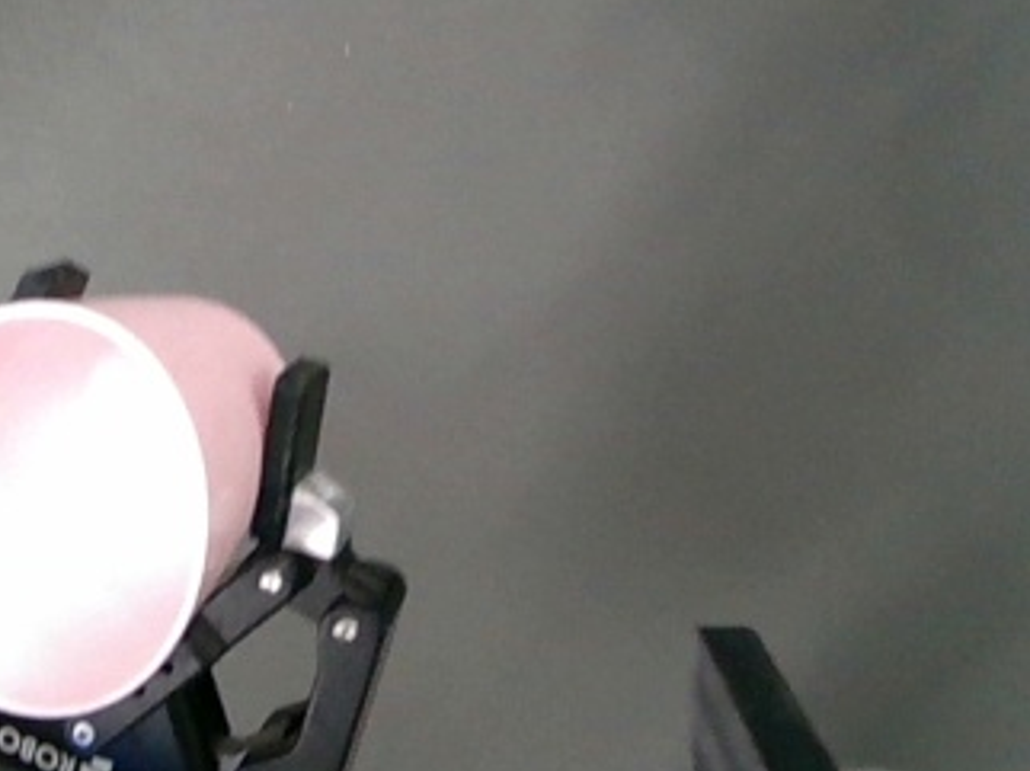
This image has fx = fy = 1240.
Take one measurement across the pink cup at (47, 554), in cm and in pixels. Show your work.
True span ≈ 8.7 cm
Opposite edges: (19, 715), (93, 302)
Apparent span = √((93 - 19)² + (715 - 302)²) = 420 px
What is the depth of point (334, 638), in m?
0.274
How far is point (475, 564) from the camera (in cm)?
68.9
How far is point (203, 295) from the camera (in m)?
0.661
